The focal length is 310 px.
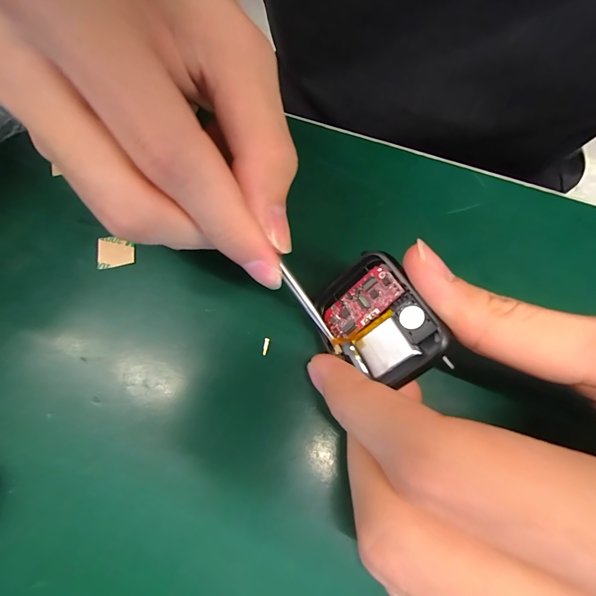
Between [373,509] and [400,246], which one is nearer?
[373,509]

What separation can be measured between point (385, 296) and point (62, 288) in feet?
0.664

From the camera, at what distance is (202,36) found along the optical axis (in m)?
0.095

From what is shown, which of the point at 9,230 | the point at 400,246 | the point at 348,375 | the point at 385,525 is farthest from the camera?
the point at 9,230

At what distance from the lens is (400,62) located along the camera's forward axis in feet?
0.777

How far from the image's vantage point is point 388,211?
144 millimetres

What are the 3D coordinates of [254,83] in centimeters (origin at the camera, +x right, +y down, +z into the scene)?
(-1.4, -6.7, 9.8)

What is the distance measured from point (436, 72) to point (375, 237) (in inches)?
6.94

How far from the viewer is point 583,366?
3.02 inches

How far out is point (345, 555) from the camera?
153 millimetres

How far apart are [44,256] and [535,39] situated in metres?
0.322

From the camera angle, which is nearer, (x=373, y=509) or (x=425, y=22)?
(x=373, y=509)

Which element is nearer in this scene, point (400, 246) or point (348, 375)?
point (348, 375)

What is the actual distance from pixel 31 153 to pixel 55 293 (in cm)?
8.2

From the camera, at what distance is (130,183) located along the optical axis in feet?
0.282

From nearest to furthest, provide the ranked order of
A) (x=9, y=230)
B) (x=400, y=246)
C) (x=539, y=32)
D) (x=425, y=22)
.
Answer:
(x=400, y=246), (x=9, y=230), (x=539, y=32), (x=425, y=22)

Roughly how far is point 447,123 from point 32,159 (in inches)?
10.58

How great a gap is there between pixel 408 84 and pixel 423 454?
272 millimetres

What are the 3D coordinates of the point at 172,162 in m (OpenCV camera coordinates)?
(-0.032, -0.035, 0.081)

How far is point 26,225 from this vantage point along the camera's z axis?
0.171 meters

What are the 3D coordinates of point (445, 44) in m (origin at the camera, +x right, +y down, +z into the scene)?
(0.104, -0.178, 0.219)

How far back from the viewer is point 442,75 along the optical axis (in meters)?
0.228

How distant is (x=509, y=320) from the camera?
0.083 meters
